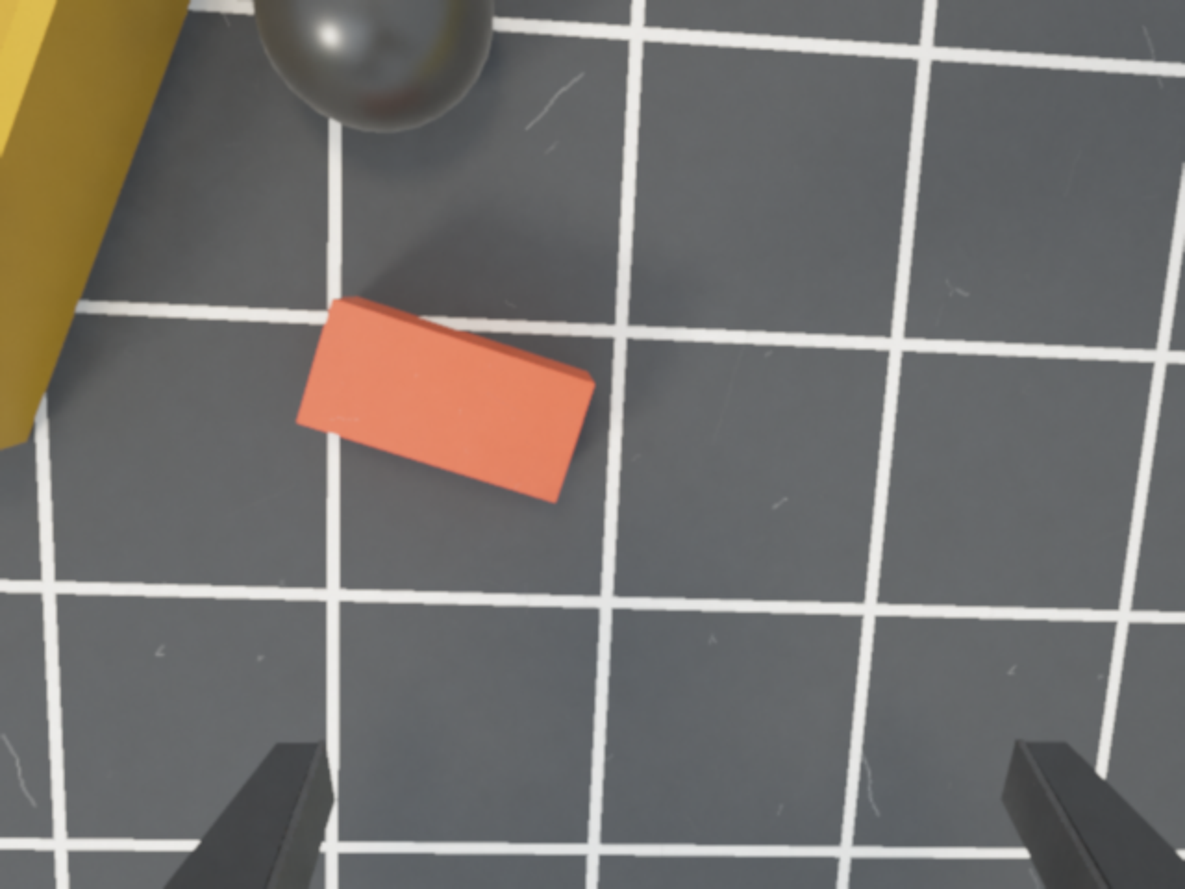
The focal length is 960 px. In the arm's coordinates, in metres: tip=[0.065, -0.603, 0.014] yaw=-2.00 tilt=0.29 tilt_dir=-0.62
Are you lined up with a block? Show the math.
Block: at (445, 397)
Spot straight below the gripper: (615, 574)
Offset right in the picture ≈ -0.032 m
Offset up in the picture ≈ 0.041 m
Picture right, in the arm's axes = (cos(yaw), sin(yaw)) = (cos(-2.00), sin(-2.00)) = (-0.416, -0.909)
Picture up, in the arm's axes = (-sin(yaw), cos(yaw)) = (0.909, -0.416)
Move = offset right × picture right + offset up × picture up = -0.032 × (-0.416, -0.909) + 0.041 × (0.909, -0.416) = (0.051, 0.012) m
New position = tip + move = (0.065, -0.603) + (0.051, 0.012) = (0.116, -0.591) m
Length of the move = √(0.051² + 0.012²) = 0.052 m
Lined up (within 0.02 m)? 0.052 ≥ 0.02, so no
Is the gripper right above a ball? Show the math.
Ball: at (376, 56)
Spot straight below the gripper: (615, 574)
Offset right in the picture ≈ -0.041 m
Offset up in the picture ≈ 0.096 m
Picture right, in the arm's axes = (cos(yaw), sin(yaw)) = (cos(-2.00), sin(-2.00)) = (-0.416, -0.909)
Picture up, in the arm's axes = (-sin(yaw), cos(yaw)) = (0.909, -0.416)
Move = offset right × picture right + offset up × picture up = -0.041 × (-0.416, -0.909) + 0.096 × (0.909, -0.416) = (0.104, -0.003) m
New position = tip + move = (0.065, -0.603) + (0.104, -0.003) = (0.169, -0.606) m
Length of the move = √(0.104² + (-0.003)²) = 0.104 m
Lined up (within 0.02 m)? 0.104 ≥ 0.02, so no
